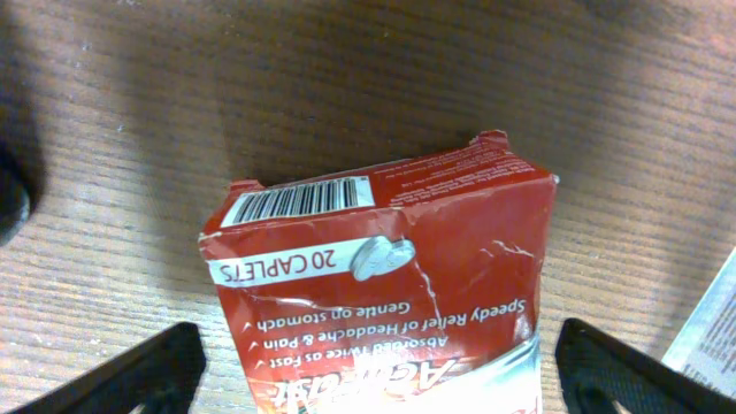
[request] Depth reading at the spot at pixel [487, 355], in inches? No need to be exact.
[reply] ~3 inches
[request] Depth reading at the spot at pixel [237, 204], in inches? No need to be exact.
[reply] ~3 inches
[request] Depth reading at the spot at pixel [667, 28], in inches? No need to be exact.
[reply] ~4 inches
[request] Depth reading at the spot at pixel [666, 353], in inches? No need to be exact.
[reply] ~5 inches
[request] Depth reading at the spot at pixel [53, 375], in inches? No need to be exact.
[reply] ~5 inches
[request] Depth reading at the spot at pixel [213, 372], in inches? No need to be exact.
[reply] ~5 inches
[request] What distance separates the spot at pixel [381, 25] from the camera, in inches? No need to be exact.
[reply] ~4 inches
